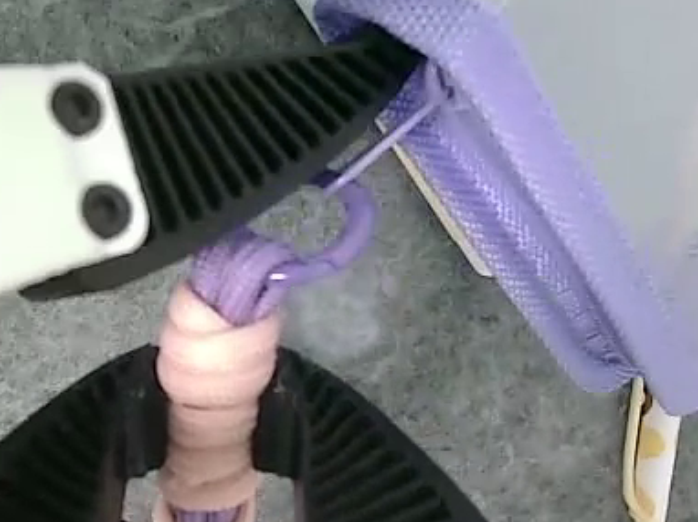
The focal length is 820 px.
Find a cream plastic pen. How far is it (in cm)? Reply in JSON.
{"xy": [651, 431], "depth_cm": 25.9}
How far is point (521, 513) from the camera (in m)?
0.268
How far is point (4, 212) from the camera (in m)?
0.074
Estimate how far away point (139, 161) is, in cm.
9.2
